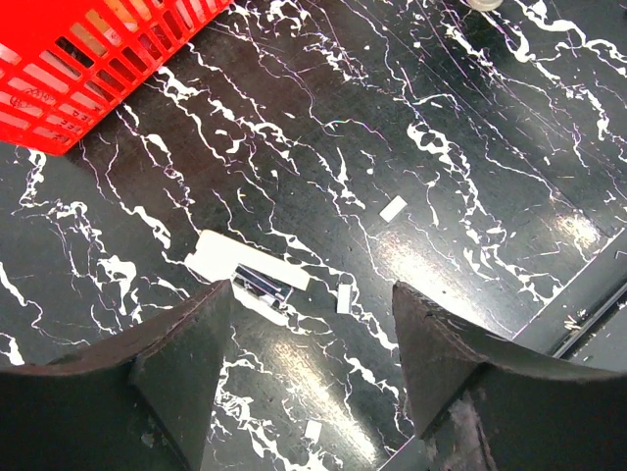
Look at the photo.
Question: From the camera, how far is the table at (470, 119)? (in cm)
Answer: Roughly 36 centimeters.

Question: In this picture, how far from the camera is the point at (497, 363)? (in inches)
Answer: I'd say 3 inches.

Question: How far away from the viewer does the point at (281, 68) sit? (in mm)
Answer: It's roughly 378 millimeters from the lens.

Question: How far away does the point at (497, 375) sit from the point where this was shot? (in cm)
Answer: Estimated at 6 centimeters.

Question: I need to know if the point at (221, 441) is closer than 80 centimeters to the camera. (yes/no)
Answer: Yes.

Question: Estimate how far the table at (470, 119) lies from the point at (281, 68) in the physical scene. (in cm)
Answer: I get 19 centimeters.

